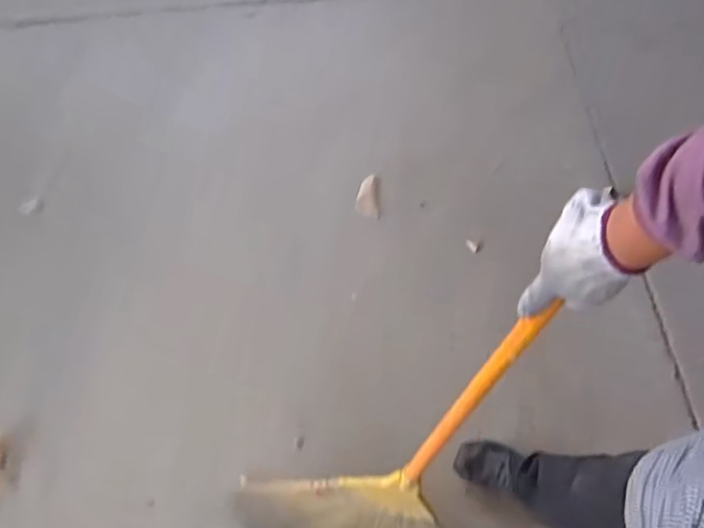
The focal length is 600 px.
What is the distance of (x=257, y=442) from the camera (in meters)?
1.359

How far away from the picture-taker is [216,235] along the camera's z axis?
140.8 centimetres

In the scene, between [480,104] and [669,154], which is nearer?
[669,154]

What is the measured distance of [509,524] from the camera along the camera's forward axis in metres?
1.252

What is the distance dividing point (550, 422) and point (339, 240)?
2.131 ft

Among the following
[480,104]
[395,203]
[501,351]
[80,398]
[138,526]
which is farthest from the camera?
[480,104]

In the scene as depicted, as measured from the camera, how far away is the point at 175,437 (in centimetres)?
133.6

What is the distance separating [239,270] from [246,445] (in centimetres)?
39.4

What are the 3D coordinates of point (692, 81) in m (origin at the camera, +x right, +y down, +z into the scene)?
(1.054, -0.565, 1.872)

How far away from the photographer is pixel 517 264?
1.488m

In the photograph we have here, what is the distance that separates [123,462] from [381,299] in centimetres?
67.5

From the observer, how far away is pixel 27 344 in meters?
1.405

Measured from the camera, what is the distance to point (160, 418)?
4.413 feet

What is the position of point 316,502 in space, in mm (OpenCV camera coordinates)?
(-64, 427, 1083)

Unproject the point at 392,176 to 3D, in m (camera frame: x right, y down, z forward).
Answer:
(0.113, -0.242, 1.673)

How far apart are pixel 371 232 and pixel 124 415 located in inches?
28.55

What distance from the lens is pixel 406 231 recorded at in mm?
1534

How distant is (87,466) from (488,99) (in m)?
1.459

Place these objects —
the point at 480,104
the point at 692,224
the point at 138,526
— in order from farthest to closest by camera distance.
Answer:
the point at 480,104
the point at 138,526
the point at 692,224

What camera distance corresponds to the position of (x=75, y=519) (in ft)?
4.071

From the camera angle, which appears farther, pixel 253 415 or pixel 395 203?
pixel 395 203

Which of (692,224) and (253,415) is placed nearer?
(692,224)

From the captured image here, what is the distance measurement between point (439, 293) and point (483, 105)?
68.9cm
